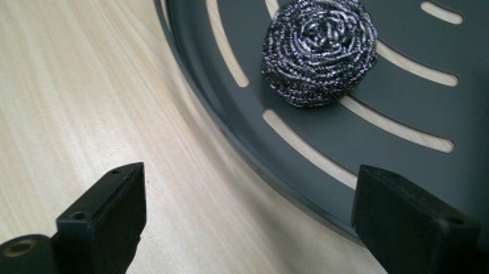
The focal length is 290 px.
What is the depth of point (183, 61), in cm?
18.9
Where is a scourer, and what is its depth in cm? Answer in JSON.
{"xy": [320, 50], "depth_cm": 14.0}
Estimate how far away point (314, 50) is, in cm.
14.1
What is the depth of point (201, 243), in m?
0.172
